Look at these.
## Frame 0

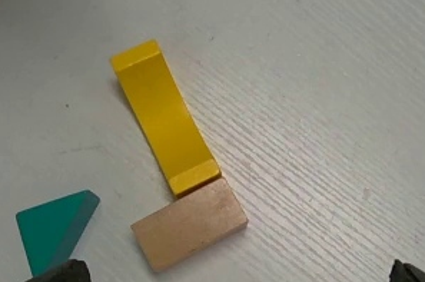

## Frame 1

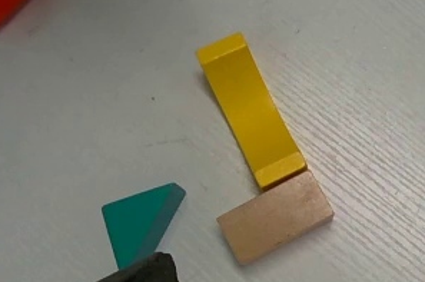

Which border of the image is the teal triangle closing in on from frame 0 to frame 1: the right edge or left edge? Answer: Right edge
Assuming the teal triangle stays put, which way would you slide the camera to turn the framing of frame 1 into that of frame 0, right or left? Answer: Right
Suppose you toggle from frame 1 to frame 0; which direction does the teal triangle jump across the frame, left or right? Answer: Left
